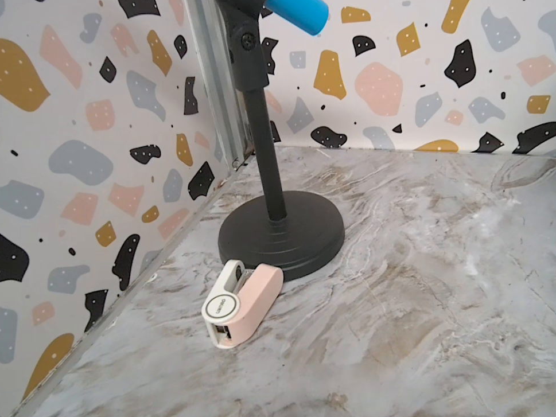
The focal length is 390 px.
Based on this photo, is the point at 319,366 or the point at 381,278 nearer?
the point at 319,366

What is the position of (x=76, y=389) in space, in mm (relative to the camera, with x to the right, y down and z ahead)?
(-131, 112, 254)

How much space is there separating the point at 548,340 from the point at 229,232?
251mm

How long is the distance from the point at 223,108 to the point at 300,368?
374mm

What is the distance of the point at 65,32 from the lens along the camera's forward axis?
35.3cm

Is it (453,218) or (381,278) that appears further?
(453,218)

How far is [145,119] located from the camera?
1.413ft

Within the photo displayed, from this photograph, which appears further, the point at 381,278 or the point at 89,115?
the point at 89,115

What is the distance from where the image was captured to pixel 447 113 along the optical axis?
1.502 ft

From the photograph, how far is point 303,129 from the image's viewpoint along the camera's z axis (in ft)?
1.777

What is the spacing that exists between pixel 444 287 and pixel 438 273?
15 millimetres

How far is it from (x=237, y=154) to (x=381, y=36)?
23.2 cm

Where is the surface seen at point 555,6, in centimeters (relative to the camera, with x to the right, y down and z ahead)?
(26.8, -18.0, 37.5)

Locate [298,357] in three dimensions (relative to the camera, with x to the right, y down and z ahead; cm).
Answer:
(1.4, 9.2, 24.4)

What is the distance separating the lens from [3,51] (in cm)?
30.9

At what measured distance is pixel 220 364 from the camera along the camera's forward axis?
250 millimetres

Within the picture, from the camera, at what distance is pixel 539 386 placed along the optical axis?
199 millimetres

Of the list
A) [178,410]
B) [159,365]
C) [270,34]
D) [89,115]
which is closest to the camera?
[178,410]

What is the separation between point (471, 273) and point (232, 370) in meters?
0.187

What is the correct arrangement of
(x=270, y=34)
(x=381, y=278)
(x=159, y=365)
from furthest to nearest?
(x=270, y=34) → (x=381, y=278) → (x=159, y=365)

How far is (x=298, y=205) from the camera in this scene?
0.362 meters

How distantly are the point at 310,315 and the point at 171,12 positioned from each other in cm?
35.9

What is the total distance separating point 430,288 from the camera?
273 millimetres
